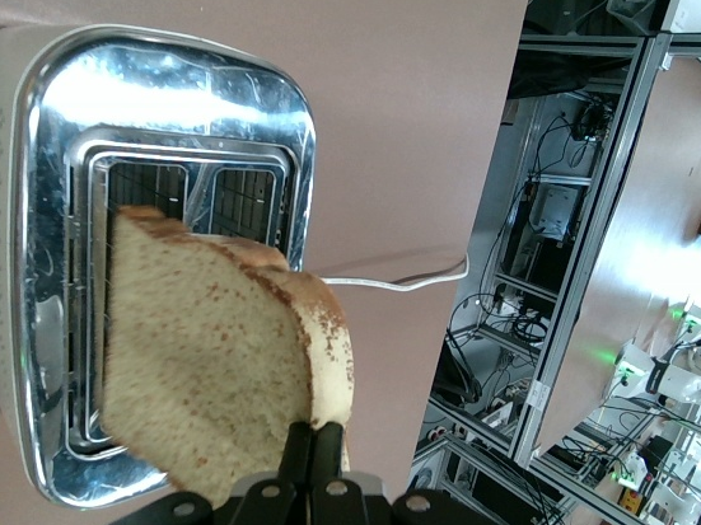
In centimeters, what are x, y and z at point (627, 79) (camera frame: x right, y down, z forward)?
(66.0, -43.6, 117.3)

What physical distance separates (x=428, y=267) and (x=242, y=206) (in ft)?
1.566

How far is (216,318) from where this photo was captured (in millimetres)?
183

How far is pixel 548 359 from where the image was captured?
4.440 feet

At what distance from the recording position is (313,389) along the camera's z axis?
0.144 m

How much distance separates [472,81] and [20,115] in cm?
57.9

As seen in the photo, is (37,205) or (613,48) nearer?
(37,205)

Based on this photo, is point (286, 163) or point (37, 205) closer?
point (37, 205)

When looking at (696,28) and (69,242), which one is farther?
(696,28)

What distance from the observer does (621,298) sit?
153.9 cm

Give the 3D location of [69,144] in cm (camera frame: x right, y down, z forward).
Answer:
(-11.1, -4.7, 19.3)

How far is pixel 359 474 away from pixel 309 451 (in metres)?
0.016

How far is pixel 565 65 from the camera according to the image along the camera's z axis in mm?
1379

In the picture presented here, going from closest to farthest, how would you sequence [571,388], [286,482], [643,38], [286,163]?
[286,482], [286,163], [643,38], [571,388]

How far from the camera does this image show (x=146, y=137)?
0.212 meters

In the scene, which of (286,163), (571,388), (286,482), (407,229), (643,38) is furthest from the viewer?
(571,388)

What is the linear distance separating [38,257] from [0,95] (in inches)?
2.69

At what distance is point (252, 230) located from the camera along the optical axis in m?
0.286

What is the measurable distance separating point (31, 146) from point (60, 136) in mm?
11

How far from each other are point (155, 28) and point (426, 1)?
1.037 ft

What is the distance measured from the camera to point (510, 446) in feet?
4.783

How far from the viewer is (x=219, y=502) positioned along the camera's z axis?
183 mm

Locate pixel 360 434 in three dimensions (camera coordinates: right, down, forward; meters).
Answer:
(0.015, 0.262, 0.745)
